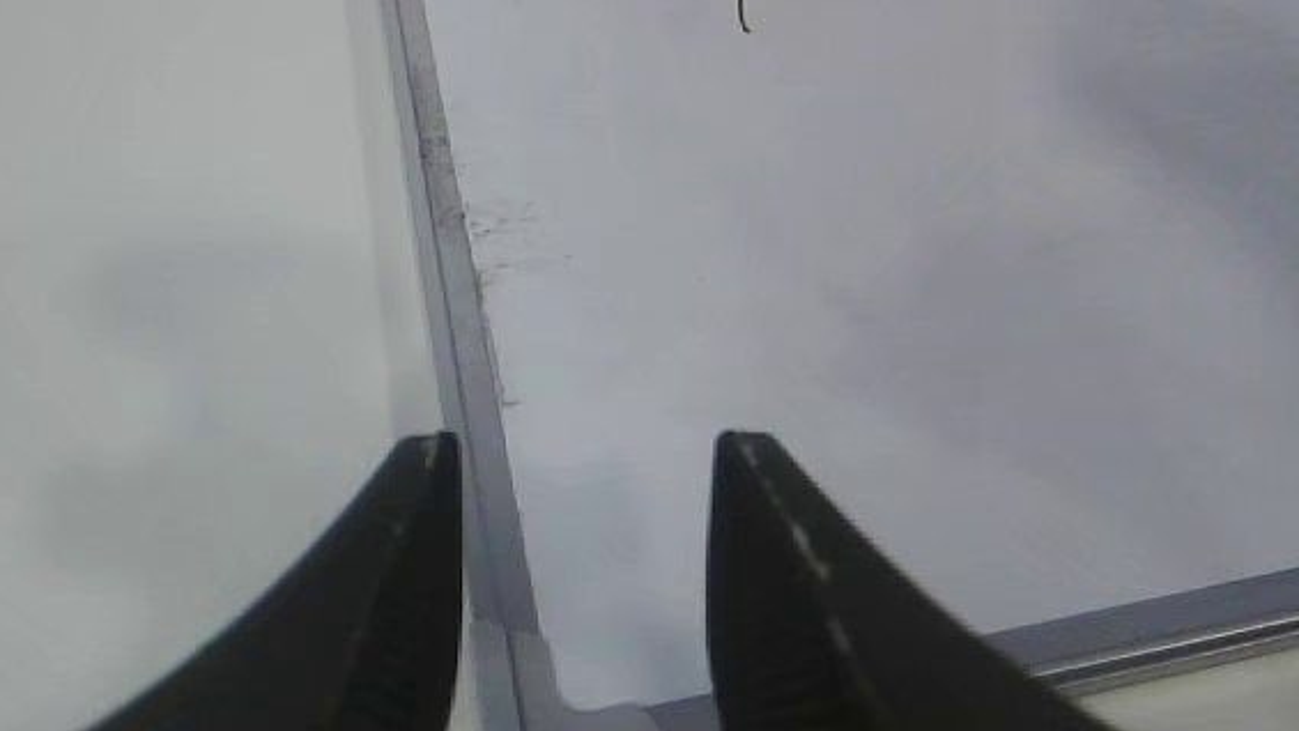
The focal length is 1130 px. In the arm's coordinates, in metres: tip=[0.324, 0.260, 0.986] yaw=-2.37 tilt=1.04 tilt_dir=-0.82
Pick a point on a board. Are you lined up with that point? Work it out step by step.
Board: pixel (923, 198)
Where the gripper would land if lowered vertically: below the picture
Error right in the picture ~ 0.127 m
Error up in the picture ~ 0.207 m
Picture right, in the arm's axes = (cos(yaw), sin(yaw)) = (cos(-2.37), sin(-2.37)) = (-0.717, -0.697)
Picture up, in the arm's axes = (-sin(yaw), cos(yaw)) = (0.697, -0.717)
Move = error right * picture right + error up * picture up = 0.127 * (-0.717, -0.697) + 0.207 * (0.697, -0.717) = (0.053, -0.237) m
New position = tip + move = (0.324, 0.260) + (0.053, -0.237) = (0.377, 0.023) m
Distance to move = sqrt(0.053**2 + (-0.237)**2) = 0.243 m
Lined up (within 0.02 m)? 0.243 >= 0.02, so no
